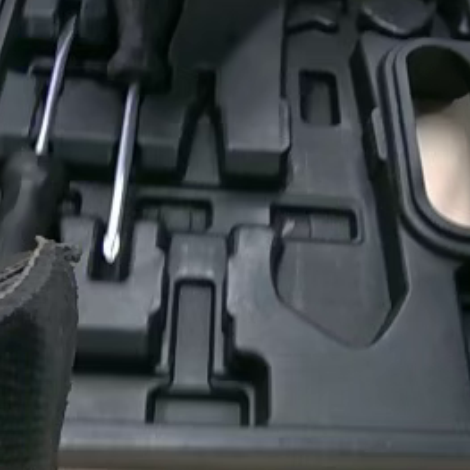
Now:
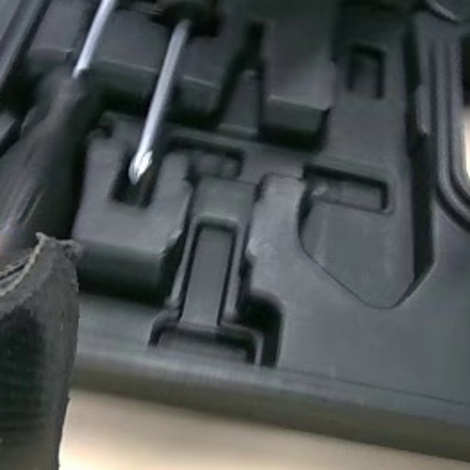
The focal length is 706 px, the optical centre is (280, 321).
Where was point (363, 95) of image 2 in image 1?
[319, 124]
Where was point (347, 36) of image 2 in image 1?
[295, 63]
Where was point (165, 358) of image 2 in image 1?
[160, 429]
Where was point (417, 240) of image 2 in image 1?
[389, 268]
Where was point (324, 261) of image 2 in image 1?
[302, 304]
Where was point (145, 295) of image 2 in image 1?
[135, 365]
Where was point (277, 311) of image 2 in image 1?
[263, 365]
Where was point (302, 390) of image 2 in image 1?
[296, 442]
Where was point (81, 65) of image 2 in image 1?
[41, 142]
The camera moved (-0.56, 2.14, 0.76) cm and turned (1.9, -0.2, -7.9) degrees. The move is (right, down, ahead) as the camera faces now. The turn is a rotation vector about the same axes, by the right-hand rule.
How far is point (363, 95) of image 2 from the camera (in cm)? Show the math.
Match in image 1: (319, 124)
Lens distortion: small
Without the rotation = (319, 124) rotated by (-1.9, 0.2, 7.9) degrees = (346, 156)
Shift in y = 156 - 95 = 61 px
Pixels from centre = 156 - 321 = -165 px
Depth = (focal length × move down - pixels from centre × move ahead) / shift = (706 × 2.14 - (-165) × 0.76) / 61 = (1510.84 - (-125.4)) / 61 = 1636.24 / 61 = 26.8 cm
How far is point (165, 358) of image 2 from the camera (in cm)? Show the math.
Match in image 1: (160, 429)
Lens distortion: small
Without the rotation = (160, 429) rotated by (-1.9, 0.2, 7.9) degrees = (147, 435)
Shift in y = 435 - 358 = 77 px
Pixels from centre = 435 - 321 = 114 px
Depth = (focal length × move down - pixels from centre × move ahead) / shift = (706 × 2.14 - 114 × 0.76) / 77 = (1510.84 - 86.64) / 77 = 1424.2 / 77 = 18.5 cm
